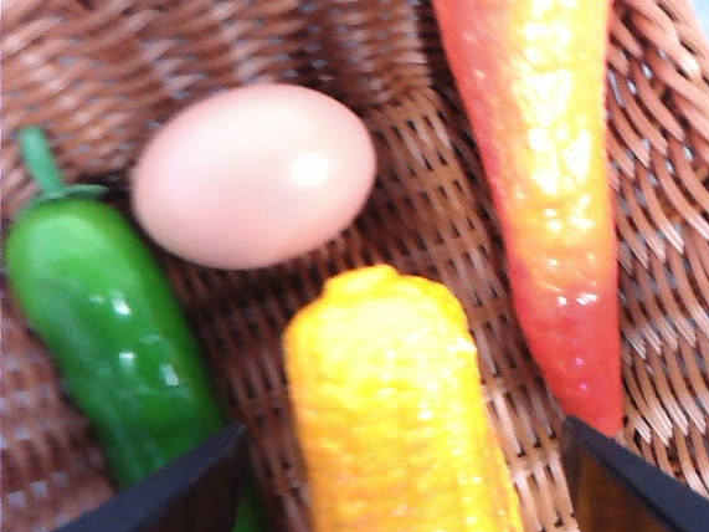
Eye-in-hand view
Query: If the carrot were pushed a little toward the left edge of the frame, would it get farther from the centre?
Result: no
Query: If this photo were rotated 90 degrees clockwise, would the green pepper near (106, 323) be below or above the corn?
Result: above
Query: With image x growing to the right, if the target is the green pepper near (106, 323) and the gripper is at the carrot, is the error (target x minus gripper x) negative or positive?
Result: negative
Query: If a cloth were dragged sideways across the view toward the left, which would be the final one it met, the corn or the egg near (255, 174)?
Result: the egg
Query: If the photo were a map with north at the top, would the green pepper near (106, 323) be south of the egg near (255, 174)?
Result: yes
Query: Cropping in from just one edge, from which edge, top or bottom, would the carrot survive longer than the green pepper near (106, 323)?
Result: bottom
